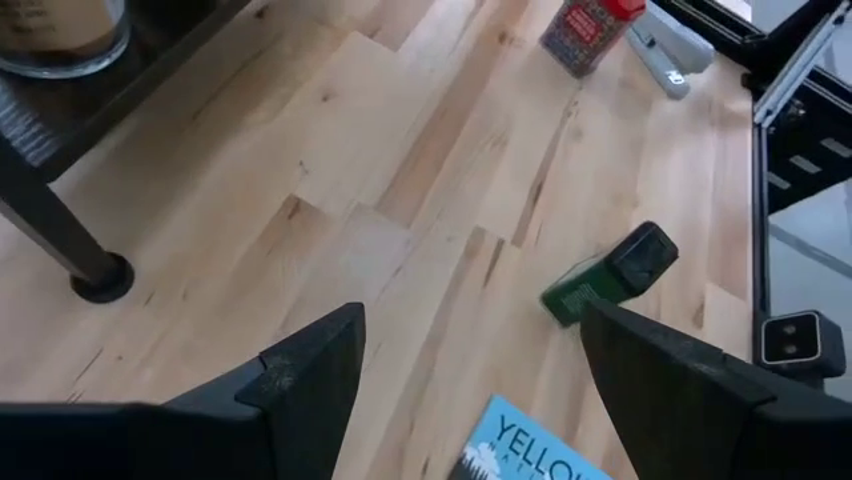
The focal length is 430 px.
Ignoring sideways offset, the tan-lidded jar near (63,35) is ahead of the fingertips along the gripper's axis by 8 cm.
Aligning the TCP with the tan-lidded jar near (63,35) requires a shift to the left.
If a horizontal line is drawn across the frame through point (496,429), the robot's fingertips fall above it.
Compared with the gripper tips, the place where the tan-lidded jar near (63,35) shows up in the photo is higher.
